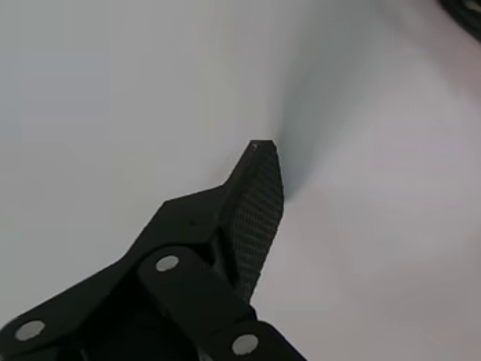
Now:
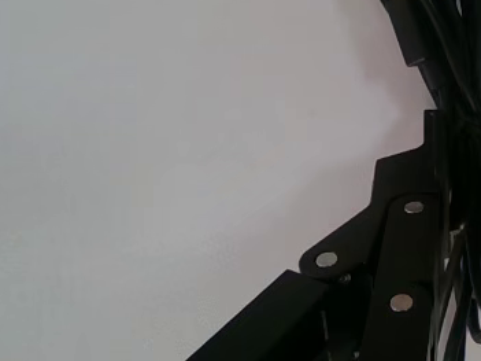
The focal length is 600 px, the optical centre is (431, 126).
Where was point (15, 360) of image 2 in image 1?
hidden
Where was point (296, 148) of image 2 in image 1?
[372, 126]
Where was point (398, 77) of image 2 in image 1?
[466, 60]
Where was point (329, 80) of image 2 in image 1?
[403, 61]
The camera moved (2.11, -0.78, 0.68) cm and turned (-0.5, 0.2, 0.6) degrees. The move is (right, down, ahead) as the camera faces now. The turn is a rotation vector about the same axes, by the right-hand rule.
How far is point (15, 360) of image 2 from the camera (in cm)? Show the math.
Match in image 1: hidden, so can't triangulate
Depth ≈ 15.0 cm
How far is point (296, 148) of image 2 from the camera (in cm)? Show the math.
Match in image 1: (372, 126)
Lens distortion: small
Without the rotation = (372, 126) rotated by (0.5, -0.2, -0.6) degrees = (370, 121)
Shift in x = 370 − 296 = 74 px
Pixels from centre = 370 − 431 = -61 px
Depth = (focal length × move right − pixels from centre × move ahead) ÷ shift = (600 × 2.11 − (-61) × 0.68) ÷ 74 = (1266 − (-41.48)) ÷ 74 = 1307.48 ÷ 74 = 17.7 cm
